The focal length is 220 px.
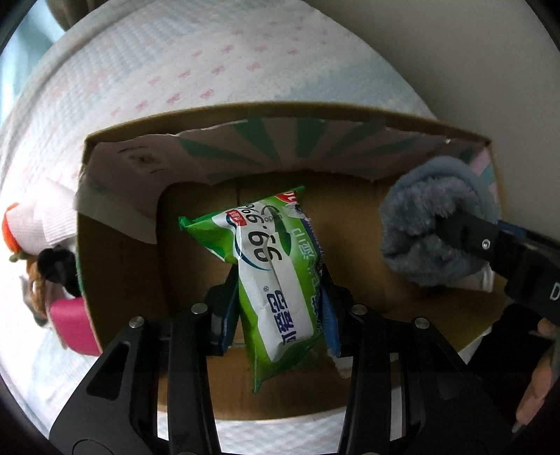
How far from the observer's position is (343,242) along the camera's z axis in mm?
181

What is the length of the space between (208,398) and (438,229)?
4.77 inches

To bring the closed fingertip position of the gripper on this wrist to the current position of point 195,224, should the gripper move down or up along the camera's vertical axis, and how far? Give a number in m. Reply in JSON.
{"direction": "up", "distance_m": 0.032}

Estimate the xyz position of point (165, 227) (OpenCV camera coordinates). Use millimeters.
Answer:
(-100, 6, 170)

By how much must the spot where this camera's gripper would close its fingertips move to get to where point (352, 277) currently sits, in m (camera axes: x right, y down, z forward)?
(0.064, 0.015, 0.048)

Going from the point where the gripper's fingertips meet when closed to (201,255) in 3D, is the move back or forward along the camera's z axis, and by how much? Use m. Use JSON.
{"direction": "forward", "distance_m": 0.041}

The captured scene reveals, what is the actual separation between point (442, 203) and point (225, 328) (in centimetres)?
11.2

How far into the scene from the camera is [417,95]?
8.98 inches

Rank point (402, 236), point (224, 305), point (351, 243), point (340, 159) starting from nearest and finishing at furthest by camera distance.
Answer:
point (224, 305) → point (402, 236) → point (340, 159) → point (351, 243)

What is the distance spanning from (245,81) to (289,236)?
18.9 centimetres

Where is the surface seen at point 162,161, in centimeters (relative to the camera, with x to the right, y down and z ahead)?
(-8.0, -4.0, 12.8)

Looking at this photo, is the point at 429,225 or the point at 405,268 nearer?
the point at 429,225

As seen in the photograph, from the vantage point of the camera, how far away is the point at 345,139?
0.415 feet

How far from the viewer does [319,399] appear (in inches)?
3.43

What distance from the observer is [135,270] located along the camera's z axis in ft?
0.448

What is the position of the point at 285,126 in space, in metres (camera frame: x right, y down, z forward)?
(0.003, -0.052, 0.113)

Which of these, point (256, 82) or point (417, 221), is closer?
point (417, 221)

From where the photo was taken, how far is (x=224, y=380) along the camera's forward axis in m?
0.108

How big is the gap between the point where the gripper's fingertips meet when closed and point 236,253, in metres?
0.042

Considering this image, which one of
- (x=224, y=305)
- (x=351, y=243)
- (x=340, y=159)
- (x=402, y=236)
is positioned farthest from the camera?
(x=351, y=243)

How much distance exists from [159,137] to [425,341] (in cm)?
15.9

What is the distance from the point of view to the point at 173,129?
0.329ft

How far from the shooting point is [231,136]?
11.6 centimetres

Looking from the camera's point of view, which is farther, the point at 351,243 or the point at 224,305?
the point at 351,243

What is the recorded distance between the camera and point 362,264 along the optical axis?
18.0cm

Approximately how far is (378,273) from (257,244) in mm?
135
